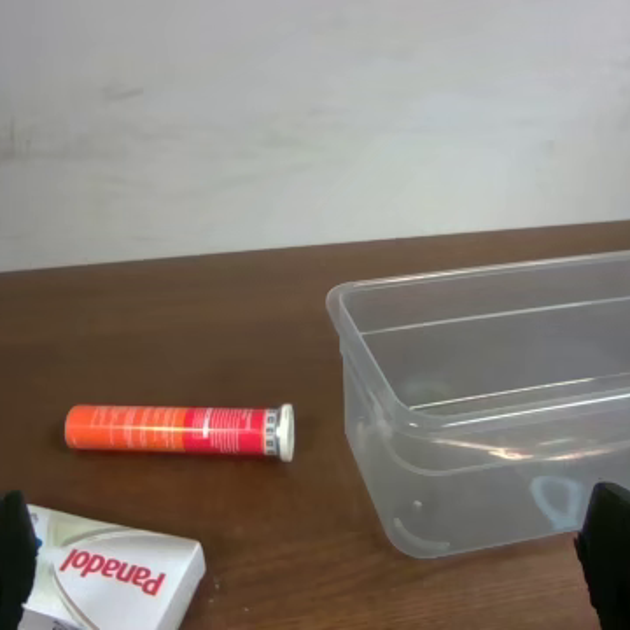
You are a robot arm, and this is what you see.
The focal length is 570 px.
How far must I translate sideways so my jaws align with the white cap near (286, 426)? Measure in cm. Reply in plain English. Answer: Lining my fingers up with the white cap near (286, 426) takes a sideways move of 1.6 cm left.
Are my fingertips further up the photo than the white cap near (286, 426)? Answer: No.
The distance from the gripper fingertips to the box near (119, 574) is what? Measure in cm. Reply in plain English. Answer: The box near (119, 574) lies roughly 19.3 cm from the fingertips.
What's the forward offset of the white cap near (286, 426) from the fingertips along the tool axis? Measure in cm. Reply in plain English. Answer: Counting only the direction the gripper points, the white cap near (286, 426) is ahead of the jaw tips by 20.2 cm.
